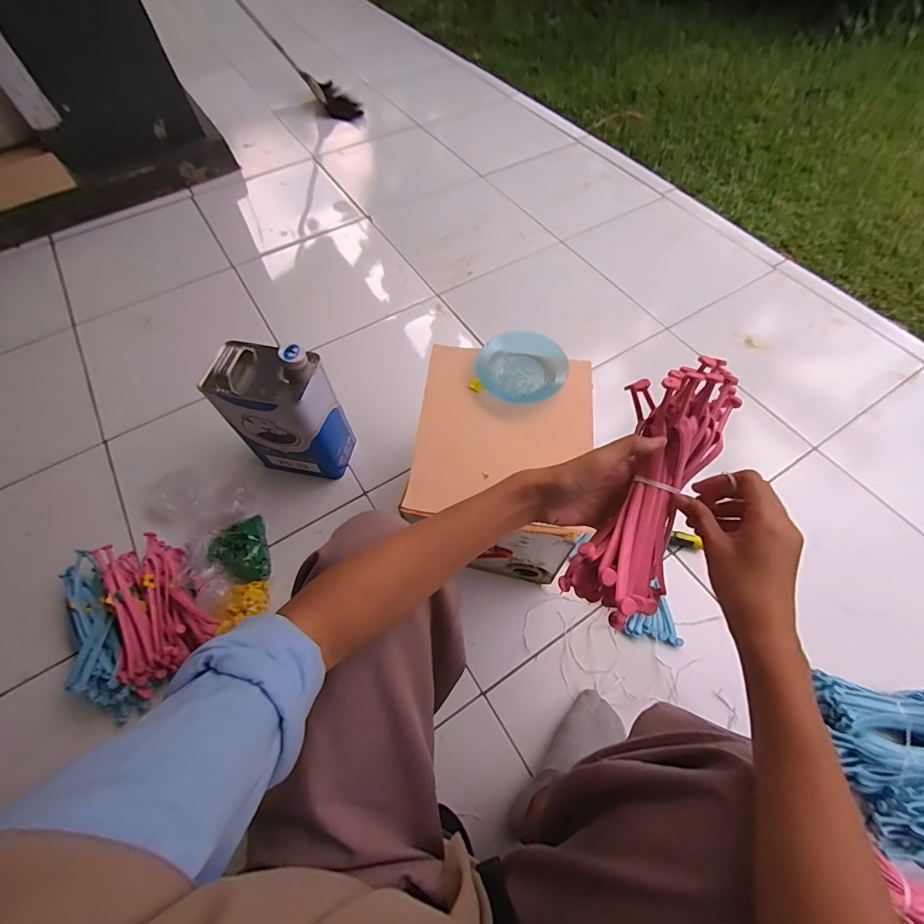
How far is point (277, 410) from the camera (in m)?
0.683
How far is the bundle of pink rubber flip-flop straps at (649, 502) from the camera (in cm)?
34.0
